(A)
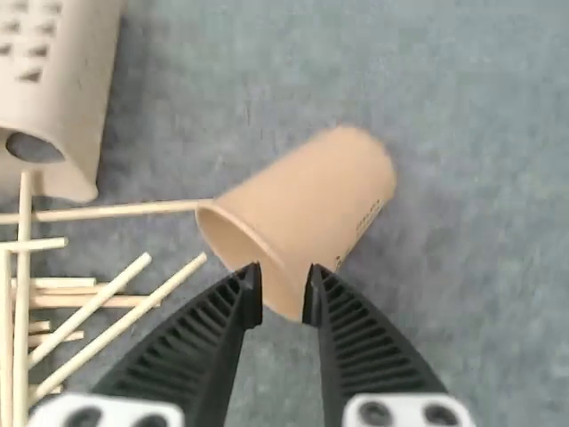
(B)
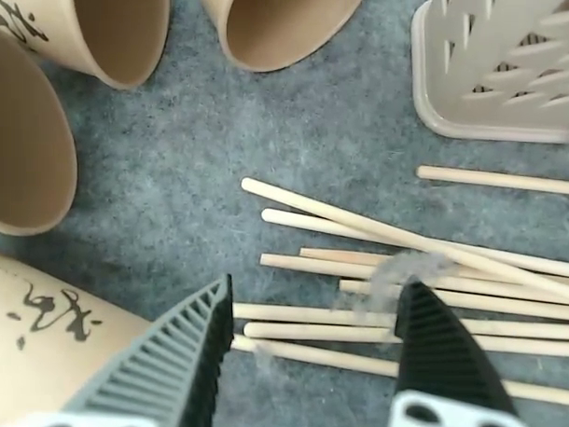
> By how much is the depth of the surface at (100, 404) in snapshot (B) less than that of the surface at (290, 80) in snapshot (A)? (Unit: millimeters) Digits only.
198
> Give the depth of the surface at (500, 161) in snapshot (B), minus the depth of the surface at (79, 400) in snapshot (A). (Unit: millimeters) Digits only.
100
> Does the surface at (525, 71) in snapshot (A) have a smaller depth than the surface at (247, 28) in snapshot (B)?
No
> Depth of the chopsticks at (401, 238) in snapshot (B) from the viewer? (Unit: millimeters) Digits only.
162
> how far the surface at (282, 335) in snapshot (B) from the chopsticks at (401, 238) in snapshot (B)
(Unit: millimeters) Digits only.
58
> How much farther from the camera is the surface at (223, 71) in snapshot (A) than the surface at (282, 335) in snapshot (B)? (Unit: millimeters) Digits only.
114
